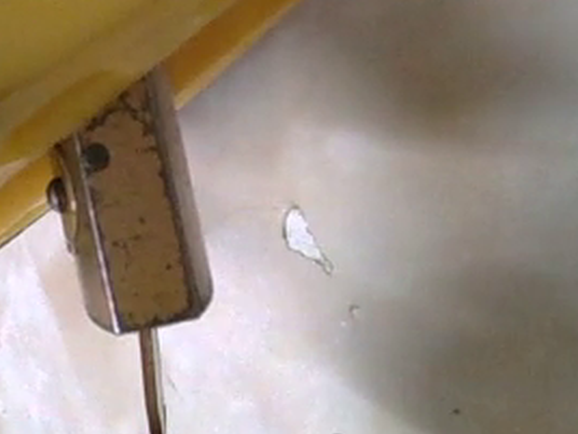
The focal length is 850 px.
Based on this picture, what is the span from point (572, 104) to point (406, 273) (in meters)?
0.029

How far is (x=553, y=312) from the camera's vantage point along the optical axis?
0.094 meters

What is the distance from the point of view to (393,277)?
111 millimetres

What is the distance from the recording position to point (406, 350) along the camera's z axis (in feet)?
0.358

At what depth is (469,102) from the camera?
102mm

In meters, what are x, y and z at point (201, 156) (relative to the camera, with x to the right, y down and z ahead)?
(-0.015, -0.010, 0.145)

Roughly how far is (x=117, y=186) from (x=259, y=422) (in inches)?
2.72

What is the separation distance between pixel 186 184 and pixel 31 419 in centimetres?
14.5

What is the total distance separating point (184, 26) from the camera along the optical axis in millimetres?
64

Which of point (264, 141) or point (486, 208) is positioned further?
point (264, 141)

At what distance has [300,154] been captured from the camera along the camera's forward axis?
0.125 m

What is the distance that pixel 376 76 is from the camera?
0.113 metres

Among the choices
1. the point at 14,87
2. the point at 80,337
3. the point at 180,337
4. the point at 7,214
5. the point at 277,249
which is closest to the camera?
the point at 14,87

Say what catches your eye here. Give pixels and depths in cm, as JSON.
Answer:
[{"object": "padlock", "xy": [132, 223], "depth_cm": 7.2}]

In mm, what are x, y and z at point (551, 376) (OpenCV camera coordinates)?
(26, 16, 94)

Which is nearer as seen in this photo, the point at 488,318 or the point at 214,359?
the point at 488,318

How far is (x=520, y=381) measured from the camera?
96 mm

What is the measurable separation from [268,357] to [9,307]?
0.106 m
